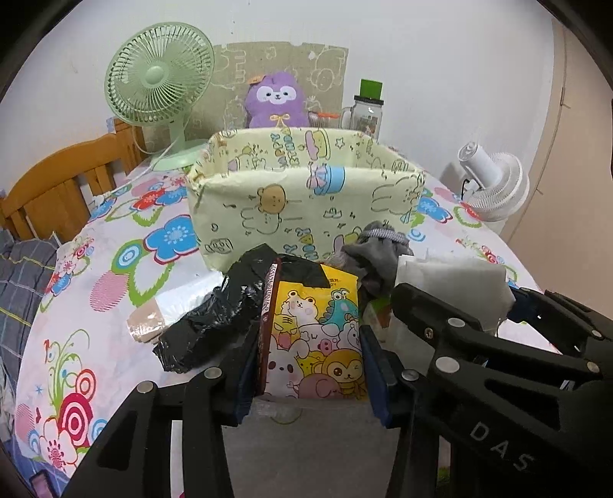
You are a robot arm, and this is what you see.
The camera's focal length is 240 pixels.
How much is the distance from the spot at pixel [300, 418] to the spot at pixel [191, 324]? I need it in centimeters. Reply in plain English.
Estimated: 9.4 cm.
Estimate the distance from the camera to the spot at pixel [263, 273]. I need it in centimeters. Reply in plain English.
I'd say 14.8 cm.
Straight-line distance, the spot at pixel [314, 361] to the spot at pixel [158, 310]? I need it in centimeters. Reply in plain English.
My estimate is 14.1 cm.
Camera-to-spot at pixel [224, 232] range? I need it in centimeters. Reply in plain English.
Maybe 16.9 cm.
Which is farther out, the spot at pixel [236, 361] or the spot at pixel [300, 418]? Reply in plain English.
The spot at pixel [300, 418] is further away.
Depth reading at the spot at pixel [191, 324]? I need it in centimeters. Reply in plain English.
Its depth is about 13.9 cm.
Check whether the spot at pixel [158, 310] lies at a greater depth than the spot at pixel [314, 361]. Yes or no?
yes
